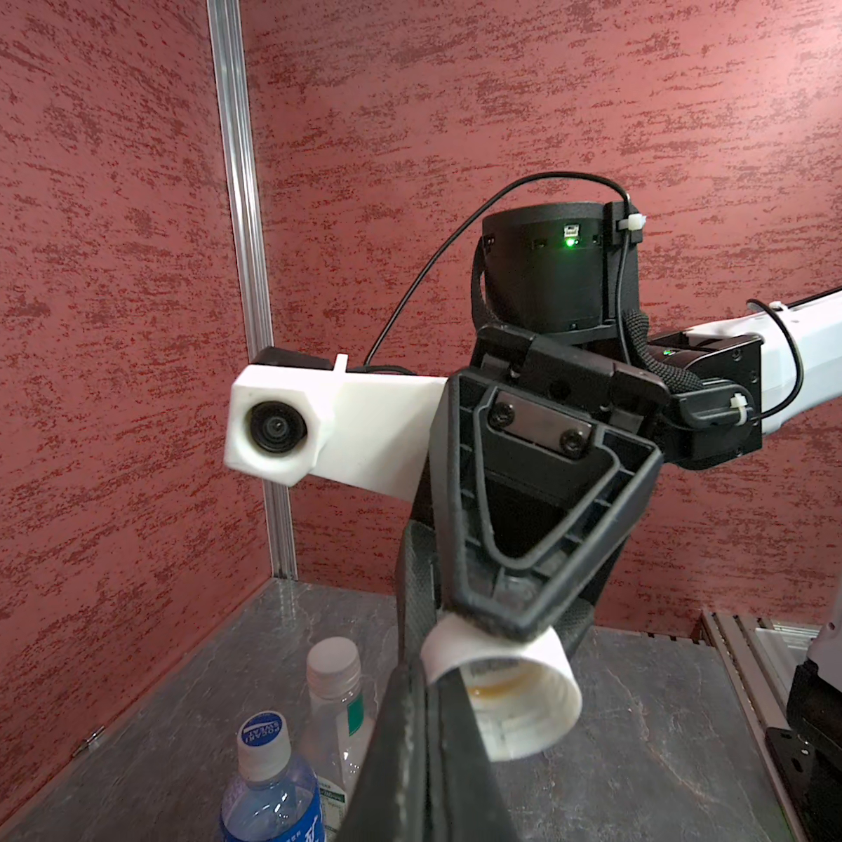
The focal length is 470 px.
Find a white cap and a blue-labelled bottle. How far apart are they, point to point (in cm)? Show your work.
White cap: at (264, 734), depth ~ 29.3 cm
Blue-labelled bottle: at (269, 811), depth ~ 28.9 cm
Gap across the image ~ 4.1 cm
Depth gap = 29.3 - 28.9 = 0.4 cm
Straight-line distance = sqrt(gap across the image**2 + depth gap**2) = sqrt(4.1**2 + 0.4**2) = 4.1 cm
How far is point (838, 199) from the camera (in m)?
0.591
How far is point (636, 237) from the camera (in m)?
0.223
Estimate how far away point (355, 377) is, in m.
0.167
